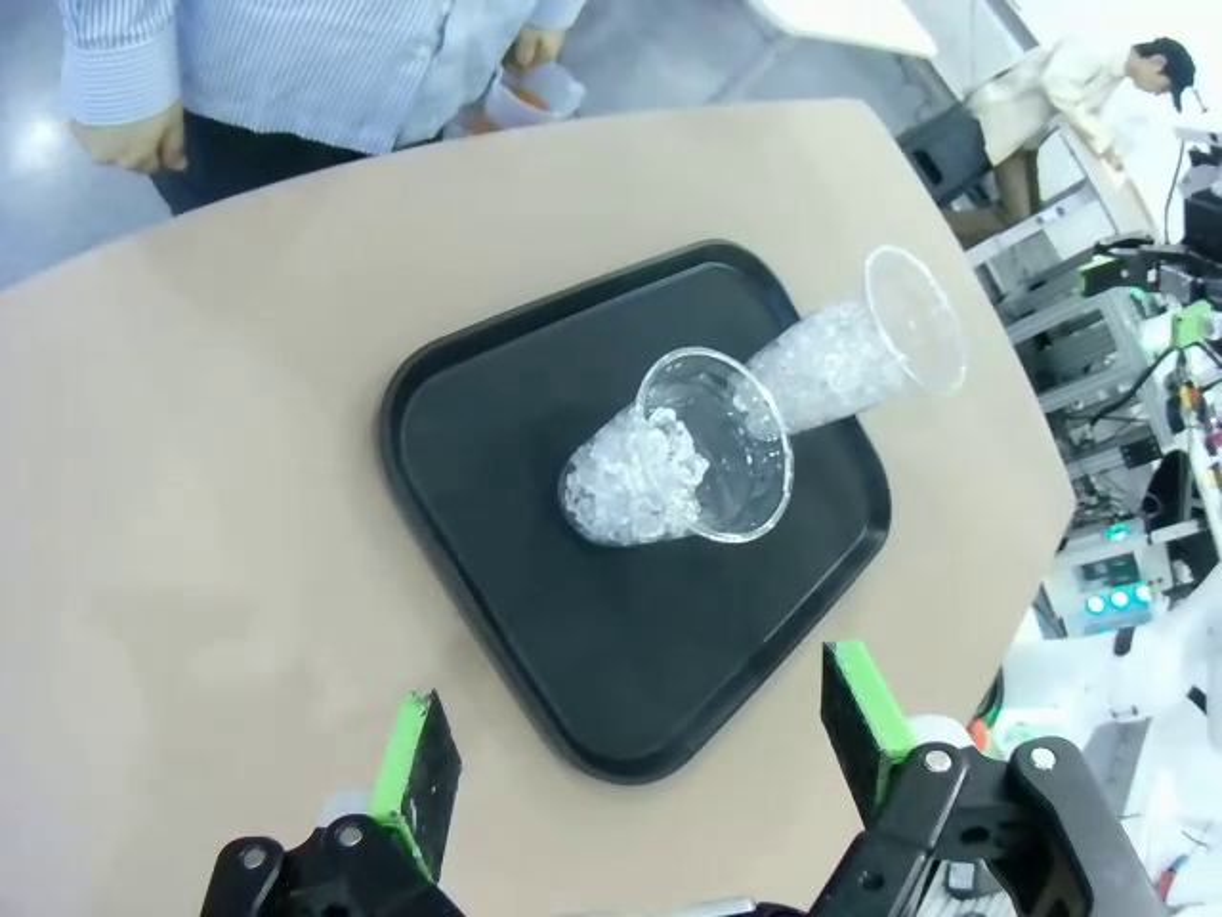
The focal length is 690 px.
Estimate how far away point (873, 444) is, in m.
0.560
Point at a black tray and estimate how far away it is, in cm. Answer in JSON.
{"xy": [631, 650], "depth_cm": 39.0}
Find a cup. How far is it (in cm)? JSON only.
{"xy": [715, 425], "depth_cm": 34.3}
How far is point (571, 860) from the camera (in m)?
0.344
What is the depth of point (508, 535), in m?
0.365
